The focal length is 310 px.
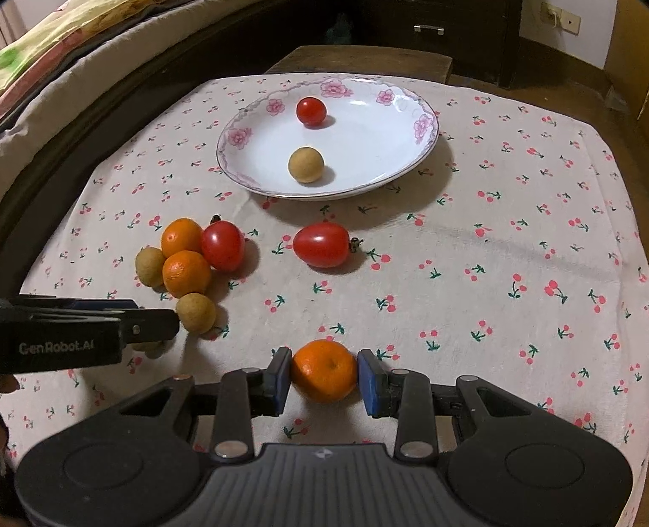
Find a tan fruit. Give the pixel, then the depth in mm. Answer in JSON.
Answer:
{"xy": [306, 164], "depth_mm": 229}

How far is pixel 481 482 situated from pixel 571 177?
0.967 ft

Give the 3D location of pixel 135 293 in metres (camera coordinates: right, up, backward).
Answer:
(-0.151, -0.022, -0.219)

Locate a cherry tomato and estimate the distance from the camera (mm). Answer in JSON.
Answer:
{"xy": [311, 111], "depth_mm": 276}

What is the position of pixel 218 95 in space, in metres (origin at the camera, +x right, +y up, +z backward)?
(-0.151, 0.243, -0.390)

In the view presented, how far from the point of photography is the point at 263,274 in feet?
0.696

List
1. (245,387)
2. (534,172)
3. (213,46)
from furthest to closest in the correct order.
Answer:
(213,46)
(534,172)
(245,387)

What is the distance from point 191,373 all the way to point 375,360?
0.124 m

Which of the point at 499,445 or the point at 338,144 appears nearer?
the point at 499,445

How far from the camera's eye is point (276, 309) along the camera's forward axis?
0.196 meters

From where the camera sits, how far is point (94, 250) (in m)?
0.253

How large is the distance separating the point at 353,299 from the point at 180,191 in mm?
197

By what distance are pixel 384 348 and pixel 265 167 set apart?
0.180 metres

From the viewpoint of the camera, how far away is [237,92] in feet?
1.267

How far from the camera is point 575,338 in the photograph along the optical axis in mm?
150

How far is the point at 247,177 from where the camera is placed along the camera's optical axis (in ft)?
0.783

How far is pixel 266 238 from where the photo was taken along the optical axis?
0.752ft

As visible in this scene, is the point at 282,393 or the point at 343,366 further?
the point at 343,366

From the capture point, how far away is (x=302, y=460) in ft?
0.172
